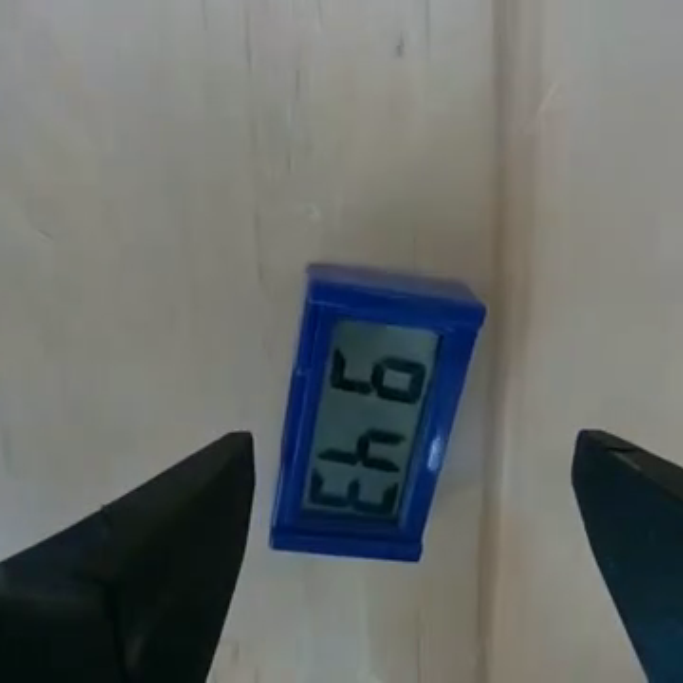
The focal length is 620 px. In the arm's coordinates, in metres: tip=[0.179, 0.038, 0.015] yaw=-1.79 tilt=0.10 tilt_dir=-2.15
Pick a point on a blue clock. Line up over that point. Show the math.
Blue clock: pixel (376, 412)
Where the gripper would land: (407, 418)
Error right in the image ~ -0.006 m
Error up in the image ~ 0.002 m
Image right, in the arm's axes = (cos(yaw), sin(yaw)) = (cos(-1.79), sin(-1.79)) = (-0.217, -0.976)
Image up, in the arm's axes = (-sin(yaw), cos(yaw)) = (0.976, -0.217)
Move = error right * image right + error up * image up = -0.006 * (-0.217, -0.976) + 0.002 * (0.976, -0.217) = (0.003, 0.005) m
Goal = tip + move = (0.179, 0.038) + (0.003, 0.005) = (0.182, 0.043) m
Distance to move = sqrt(0.003**2 + 0.005**2) = 0.006 m
Lined up before moving (within 0.02 m)? 0.006 < 0.02, so yes
